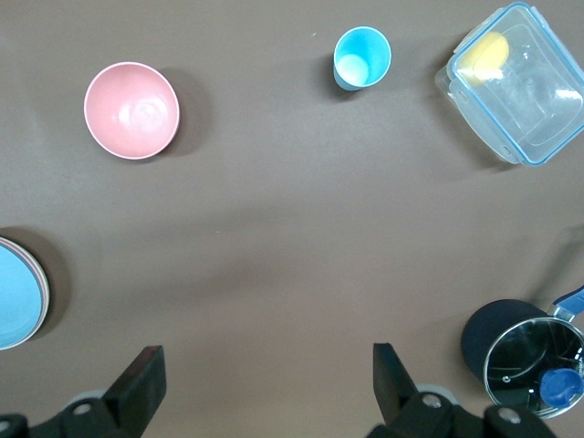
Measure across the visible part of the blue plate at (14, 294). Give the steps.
Physical span ≈ 15.7 cm
Opposite edges: (25, 249), (25, 341)
Span in pixels = 341 - 249 = 92 px
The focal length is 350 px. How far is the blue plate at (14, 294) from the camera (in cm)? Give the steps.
Distance from the camera = focal length × physical span / span in pixels = 350 × 15.7 / 92 = 59.7 cm
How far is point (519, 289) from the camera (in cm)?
61.0
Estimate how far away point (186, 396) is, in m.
0.633
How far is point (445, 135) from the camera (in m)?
0.567
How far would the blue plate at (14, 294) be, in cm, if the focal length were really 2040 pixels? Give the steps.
Distance from the camera = focal length × physical span / span in pixels = 2040 × 15.7 / 92 = 348.1 cm
